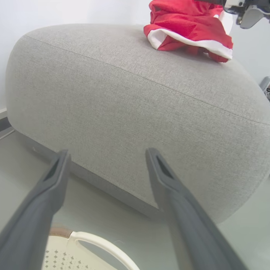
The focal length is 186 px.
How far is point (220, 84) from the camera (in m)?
0.30
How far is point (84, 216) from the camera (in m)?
0.44
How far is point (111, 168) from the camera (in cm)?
36.7
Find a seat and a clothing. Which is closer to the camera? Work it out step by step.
Seat: pixel (134, 109), depth ≈ 30.3 cm
Clothing: pixel (187, 25), depth ≈ 33.6 cm
Compare the depths: 30.3 < 33.6
Closer: seat
